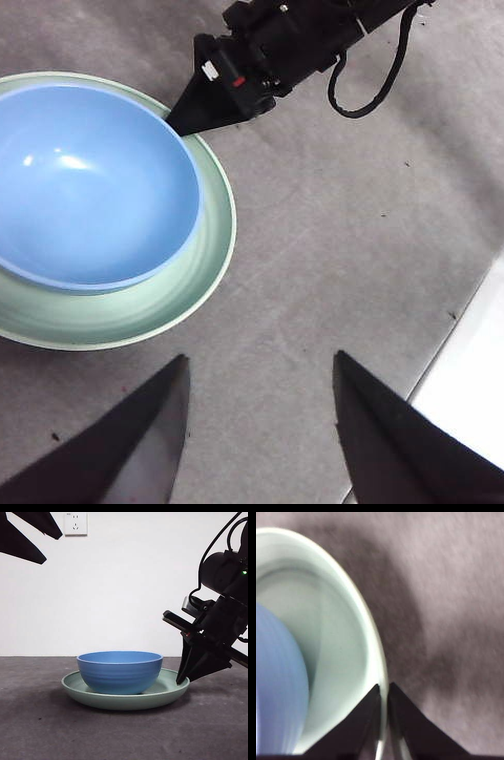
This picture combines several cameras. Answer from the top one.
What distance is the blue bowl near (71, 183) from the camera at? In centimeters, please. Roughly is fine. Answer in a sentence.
The blue bowl near (71, 183) appears at a camera distance of 31 cm.
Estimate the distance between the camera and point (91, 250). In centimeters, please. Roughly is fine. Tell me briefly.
The z-distance from the camera to point (91, 250) is 30 cm.
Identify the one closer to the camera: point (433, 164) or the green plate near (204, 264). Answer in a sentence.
When point (433, 164) and the green plate near (204, 264) are compared by distance to the camera, the closer is the green plate near (204, 264).
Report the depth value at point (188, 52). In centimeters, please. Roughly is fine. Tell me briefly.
The camera sees point (188, 52) at a depth of 44 cm.
